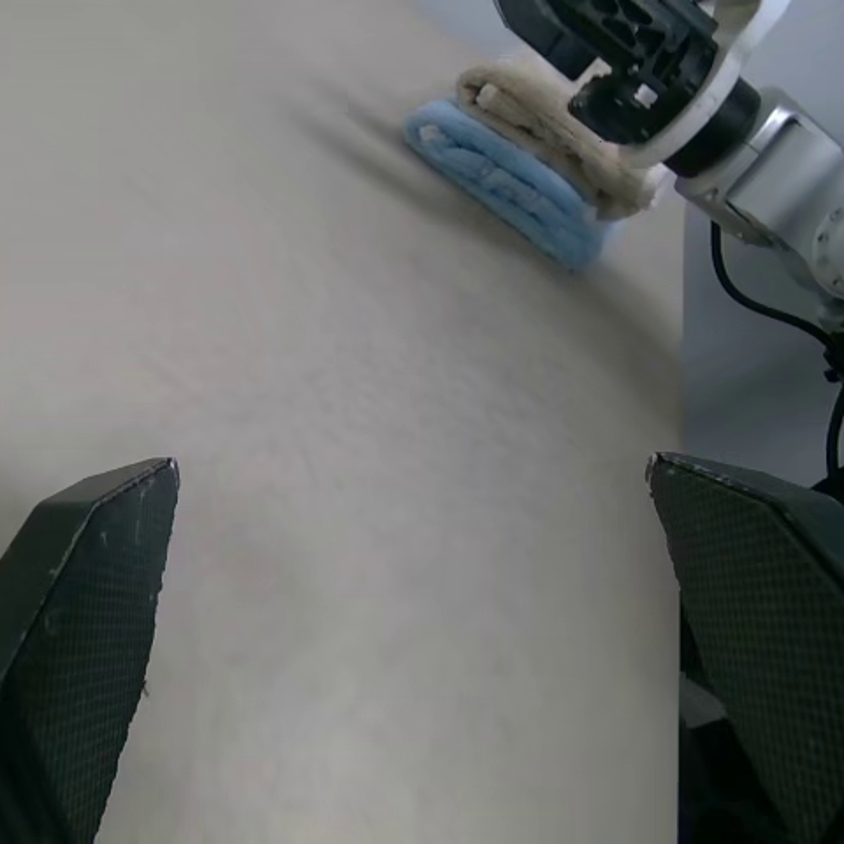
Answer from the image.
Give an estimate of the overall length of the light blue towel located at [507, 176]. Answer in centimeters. Approximately 14.7cm.
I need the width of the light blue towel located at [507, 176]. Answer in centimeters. About 3.9cm, judging by the image.
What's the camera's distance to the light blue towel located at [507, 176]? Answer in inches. The light blue towel located at [507, 176] sits about 16.9in away.
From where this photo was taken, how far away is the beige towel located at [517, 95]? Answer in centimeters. 41.4cm or so.
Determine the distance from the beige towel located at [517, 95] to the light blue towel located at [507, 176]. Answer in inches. Approximately 1.8in.
